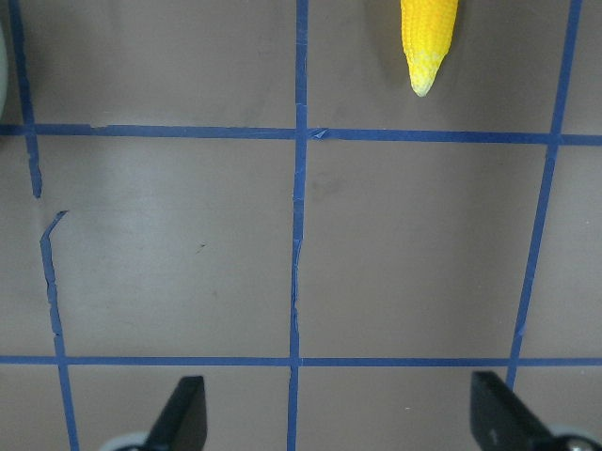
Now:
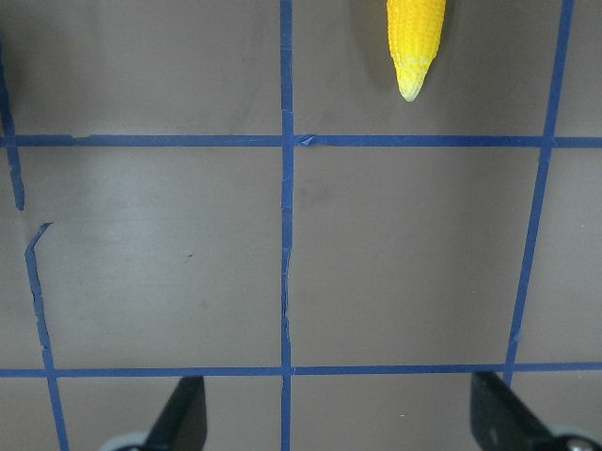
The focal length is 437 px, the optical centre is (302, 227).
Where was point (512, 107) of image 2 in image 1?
[520, 104]
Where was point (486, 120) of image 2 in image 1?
[495, 117]
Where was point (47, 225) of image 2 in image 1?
[63, 212]
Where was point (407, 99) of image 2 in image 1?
[419, 94]
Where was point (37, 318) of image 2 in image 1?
[50, 306]
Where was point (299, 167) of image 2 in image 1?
[311, 160]
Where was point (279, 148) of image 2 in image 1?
[293, 141]
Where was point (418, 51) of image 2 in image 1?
[430, 47]
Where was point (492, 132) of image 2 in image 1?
[500, 129]
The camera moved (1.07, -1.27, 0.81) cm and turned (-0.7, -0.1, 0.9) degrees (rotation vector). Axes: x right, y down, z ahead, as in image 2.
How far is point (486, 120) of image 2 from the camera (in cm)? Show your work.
Same point in image 1: (495, 117)
Lens distortion: small
With the camera's turn undone = (495, 117) rotated by (0.7, 0.1, -0.9) degrees = (495, 108)
Disparity in y = 108 - 120 = -12 px
Pixels from centre = 108 - 227 = -119 px
Depth = (focal length * move down - pixels from centre * move ahead) / disparity = (437 * (-1.27) - (-119) * 0.81) / (-12) = (-554.99 - (-96.39)) / (-12) = -458.6 / (-12) = 38.2 cm
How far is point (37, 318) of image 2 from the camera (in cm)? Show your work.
Same point in image 1: (50, 306)
Lens distortion: small
With the camera's turn undone = (50, 306) rotated by (0.7, 0.1, -0.9) degrees = (53, 304)
Disparity in x = 53 - 37 = 16 px
Pixels from centre = 53 - 302 = -249 px
Depth = (focal length * move right - pixels from centre * move ahead) / disparity = (437 * 1.07 - (-249) * 0.81) / 16 = (467.59 - (-201.69)) / 16 = 669.28 / 16 = 41.8 cm
